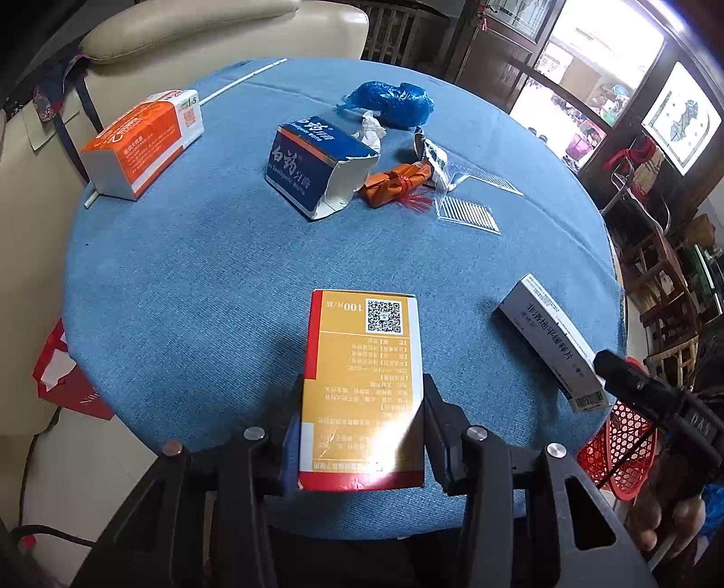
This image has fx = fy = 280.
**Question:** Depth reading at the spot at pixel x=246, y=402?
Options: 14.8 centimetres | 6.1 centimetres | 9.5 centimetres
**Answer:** 14.8 centimetres

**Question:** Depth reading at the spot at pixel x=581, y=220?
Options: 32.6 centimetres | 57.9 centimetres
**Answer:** 32.6 centimetres

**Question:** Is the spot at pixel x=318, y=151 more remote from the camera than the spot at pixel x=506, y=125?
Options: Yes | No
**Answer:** No

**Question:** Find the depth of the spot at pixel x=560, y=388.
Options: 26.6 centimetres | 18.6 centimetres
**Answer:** 18.6 centimetres

